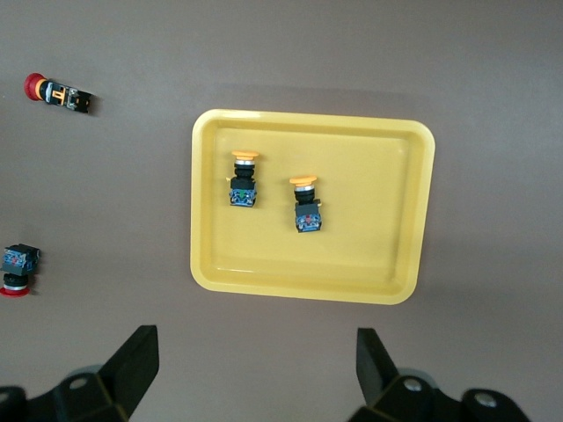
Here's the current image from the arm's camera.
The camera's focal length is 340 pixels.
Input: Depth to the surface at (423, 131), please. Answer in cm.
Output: 45.1 centimeters or so.
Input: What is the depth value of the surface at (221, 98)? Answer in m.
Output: That's 0.488 meters.
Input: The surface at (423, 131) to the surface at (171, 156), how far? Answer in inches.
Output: Estimated: 14.1 inches.
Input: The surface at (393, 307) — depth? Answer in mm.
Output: About 528 millimeters from the camera.
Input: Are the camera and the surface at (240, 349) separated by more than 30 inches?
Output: Nope
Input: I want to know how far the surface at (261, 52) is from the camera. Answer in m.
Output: About 0.474 meters from the camera.
